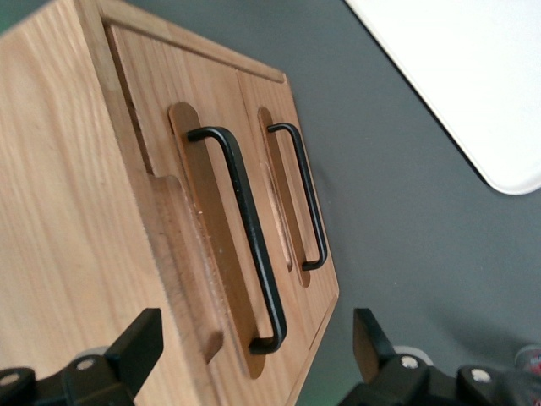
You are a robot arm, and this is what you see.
Operator: Of the point at (x=35, y=290) and the point at (x=442, y=65), which is a longer way from the camera?
Robot: The farther one is the point at (x=442, y=65).
Operator: Estimate how far from the lens the point at (x=194, y=344) is.
Robot: Somewhere near 17.8 centimetres.
Operator: How much distance lies between the point at (x=194, y=344) and the point at (x=35, y=290), point to point?
Robot: I'd say 12.1 centimetres.
Operator: please estimate depth for the point at (x=191, y=370)
Robot: Estimated at 17.1 centimetres.
Operator: Can you tell how far the point at (x=471, y=359) is from the camera?
Robot: That's 45.6 centimetres.
Operator: Is the separation between the point at (x=18, y=194) and the camera under 37 centimetres?
Robot: yes
Operator: What's the camera's distance to the point at (x=133, y=151)?
Robot: 16.6 centimetres or so.
